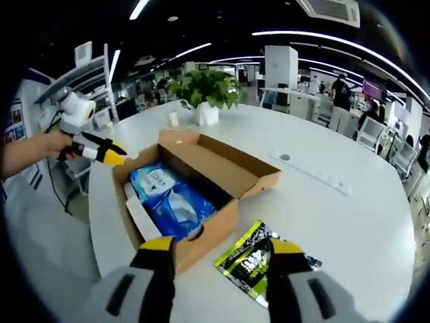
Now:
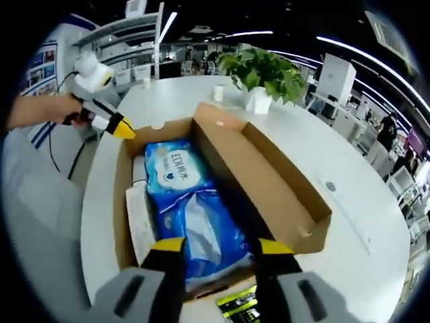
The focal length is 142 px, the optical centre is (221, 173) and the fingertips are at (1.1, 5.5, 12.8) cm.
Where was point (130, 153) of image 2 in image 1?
[119, 183]
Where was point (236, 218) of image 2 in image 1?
[204, 194]
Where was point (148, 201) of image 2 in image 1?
[142, 205]
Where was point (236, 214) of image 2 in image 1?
[204, 192]
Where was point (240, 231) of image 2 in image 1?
[207, 201]
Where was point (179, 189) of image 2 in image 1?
[162, 192]
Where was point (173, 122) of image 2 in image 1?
[144, 150]
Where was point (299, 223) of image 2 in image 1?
[251, 185]
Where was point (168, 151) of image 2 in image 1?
[147, 173]
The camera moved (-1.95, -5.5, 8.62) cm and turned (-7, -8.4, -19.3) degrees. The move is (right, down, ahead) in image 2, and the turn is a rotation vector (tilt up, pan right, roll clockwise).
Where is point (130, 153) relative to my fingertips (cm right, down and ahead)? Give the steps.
Same point in image 1: (119, 183)
Lens distortion: too large to triangulate
Estimated depth ≈ 25.3 cm
Right of the camera ≈ -19.2 cm
Down from the camera ≈ -4.1 cm
From the fingertips = (right, down, depth) − fingertips = (-19.2, -4.1, 25.3) − (1.1, 5.5, 12.8) = (-20.3, -9.6, 12.5) cm
Would the fingertips close on that exact spot? no
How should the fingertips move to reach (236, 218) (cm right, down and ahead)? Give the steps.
Same point in image 1: (204, 194)
Lens distortion: small
Without the rotation = (204, 194) rotated by (7, 8.4, 19.3) degrees = (222, 173)
Disparity in y = 173 − 218 = -45 px
Pixels from centre = 173 − 173 = 0 px
Depth = (focal length × move down − pixels from centre × move ahead) ÷ disparity = (142 × (-5.5) − 0 × 8.62) ÷ (-45) = (-781 − 0) ÷ (-45) = -781 ÷ (-45) = 17.4 cm
Right of the camera ≈ 1.9 cm
Down from the camera ≈ 5.7 cm
From the fingertips = (right, down, depth) − fingertips = (1.9, 5.7, 17.4) − (1.1, 5.5, 12.8) = (0.8, 0.2, 4.6) cm
Would the fingertips close on that exact spot? no
